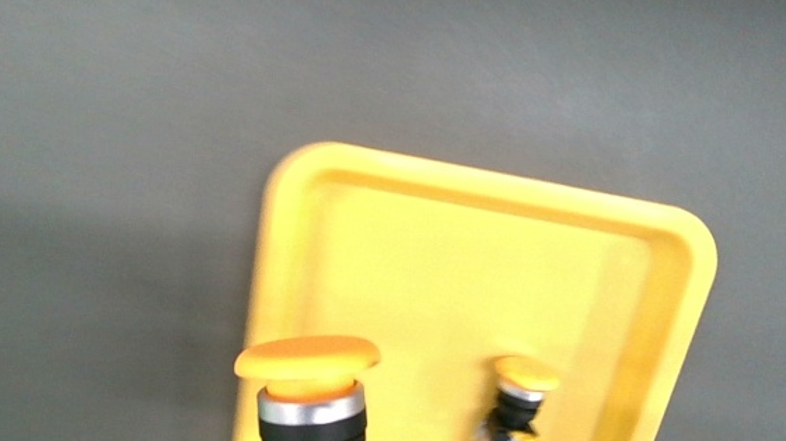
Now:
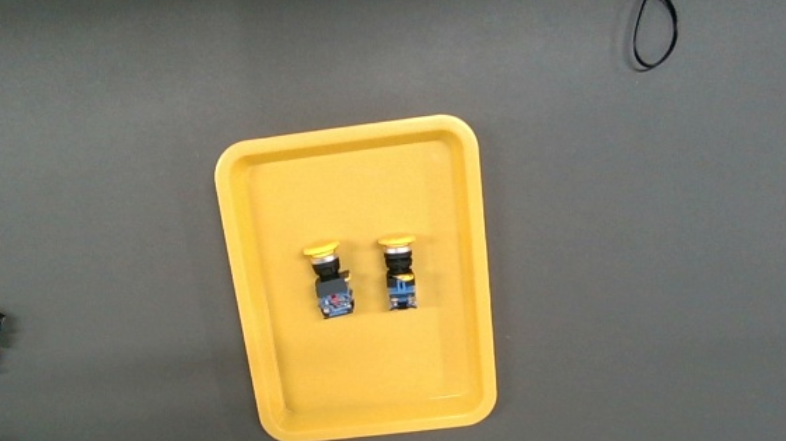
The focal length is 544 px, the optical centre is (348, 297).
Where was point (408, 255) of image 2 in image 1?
[536, 406]
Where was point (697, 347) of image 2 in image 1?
out of view
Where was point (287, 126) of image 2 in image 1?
[413, 138]
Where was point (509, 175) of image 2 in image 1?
[720, 323]
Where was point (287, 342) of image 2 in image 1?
out of view
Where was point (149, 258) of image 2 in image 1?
[114, 274]
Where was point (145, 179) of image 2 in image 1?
[144, 146]
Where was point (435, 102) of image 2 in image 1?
[658, 178]
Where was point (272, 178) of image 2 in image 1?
[359, 213]
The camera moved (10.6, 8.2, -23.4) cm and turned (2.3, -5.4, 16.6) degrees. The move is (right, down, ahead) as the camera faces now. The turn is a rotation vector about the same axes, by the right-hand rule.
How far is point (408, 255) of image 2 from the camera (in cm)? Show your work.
In image 1: (536, 406)
Lens distortion: small
Without the rotation = (536, 406) rotated by (-2.3, 5.4, -16.6) degrees = (625, 365)
Disparity in x = 625 - 408 = 217 px
Pixels from centre = 625 - 348 = 277 px
Depth = (focal length × move right - pixels from centre × move ahead) / disparity = (544 × 10.6 - 277 × (-23.4)) / 217 = (5766.4 - (-6481.8)) / 217 = 12248.2 / 217 = 56.4 cm
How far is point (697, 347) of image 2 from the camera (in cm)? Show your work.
In image 1: out of view, so can't triangulate
Depth by eye ≈ 60.0 cm
